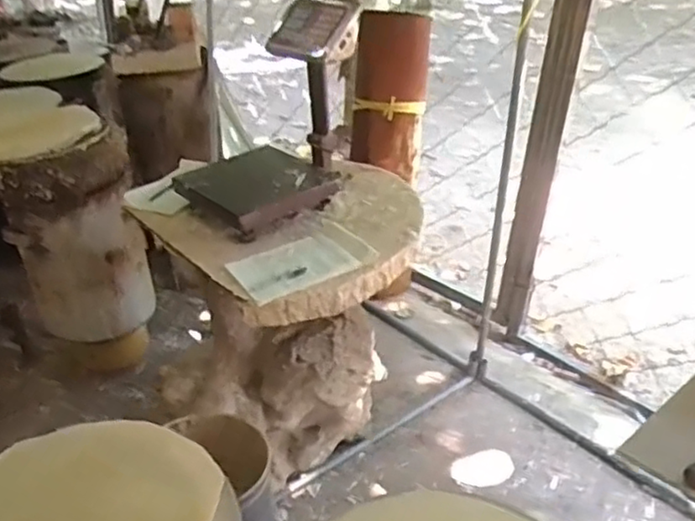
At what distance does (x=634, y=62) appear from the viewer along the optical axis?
7.506 ft

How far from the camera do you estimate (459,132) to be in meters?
2.901

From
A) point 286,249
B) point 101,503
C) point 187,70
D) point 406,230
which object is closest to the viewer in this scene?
point 101,503

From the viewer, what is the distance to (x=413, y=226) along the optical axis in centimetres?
172.4

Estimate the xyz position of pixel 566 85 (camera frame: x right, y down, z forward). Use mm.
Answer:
(695, -548, 2256)

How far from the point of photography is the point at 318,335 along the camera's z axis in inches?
68.37

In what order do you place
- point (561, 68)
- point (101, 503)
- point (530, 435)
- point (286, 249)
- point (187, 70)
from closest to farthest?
point (101, 503) → point (286, 249) → point (530, 435) → point (561, 68) → point (187, 70)

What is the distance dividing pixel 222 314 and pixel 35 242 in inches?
23.40

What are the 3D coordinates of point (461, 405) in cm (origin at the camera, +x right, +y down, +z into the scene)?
(38.2, 49.2, 221.5)

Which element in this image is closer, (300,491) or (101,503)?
(101,503)

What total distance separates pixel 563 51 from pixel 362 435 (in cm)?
134.8

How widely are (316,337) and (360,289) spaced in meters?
0.302

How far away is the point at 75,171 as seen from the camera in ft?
6.295

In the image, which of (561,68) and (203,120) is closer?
(561,68)

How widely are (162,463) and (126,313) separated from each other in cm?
148.5

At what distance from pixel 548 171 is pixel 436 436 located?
97.6cm

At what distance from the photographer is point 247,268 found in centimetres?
158.4

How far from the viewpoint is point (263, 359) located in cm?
175.9

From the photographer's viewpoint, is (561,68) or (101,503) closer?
(101,503)

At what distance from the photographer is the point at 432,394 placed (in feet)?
7.368

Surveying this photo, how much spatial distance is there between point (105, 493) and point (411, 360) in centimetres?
170.1

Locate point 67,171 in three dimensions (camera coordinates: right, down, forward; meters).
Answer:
(-0.795, -0.246, 1.907)

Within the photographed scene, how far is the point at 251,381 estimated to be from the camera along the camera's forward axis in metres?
1.747
